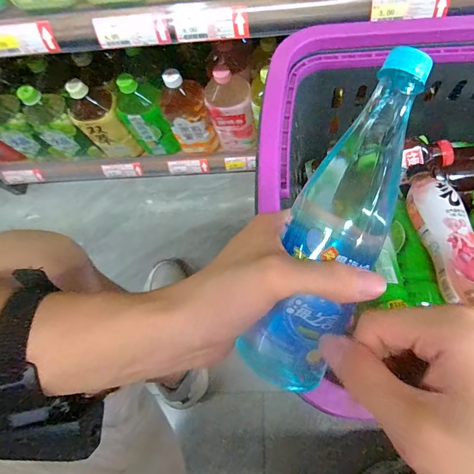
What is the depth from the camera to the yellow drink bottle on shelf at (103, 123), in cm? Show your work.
Opposite edges: (76, 78), (120, 158)
Actual size parallel to the image plane ≈ 18.7 cm
Size in pixels = √((120 - 76)² + (158 - 78)²) = 91 px
Focal length ≈ 340 px
Distance = focal length × actual size / size in pixels = 340 × 18.7 / 91 = 69.9 cm
